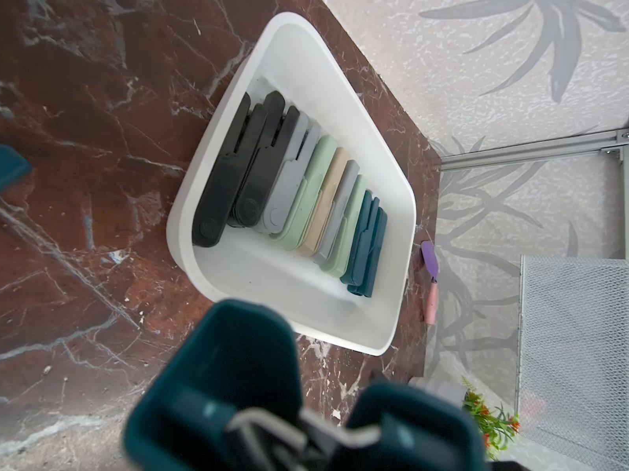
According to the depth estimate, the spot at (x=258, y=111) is 25.3 cm from the camera.
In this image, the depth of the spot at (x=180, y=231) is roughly 16.0 cm.
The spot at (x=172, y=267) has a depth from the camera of 22.5 cm.
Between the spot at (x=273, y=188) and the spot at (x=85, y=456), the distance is 24.8 cm.
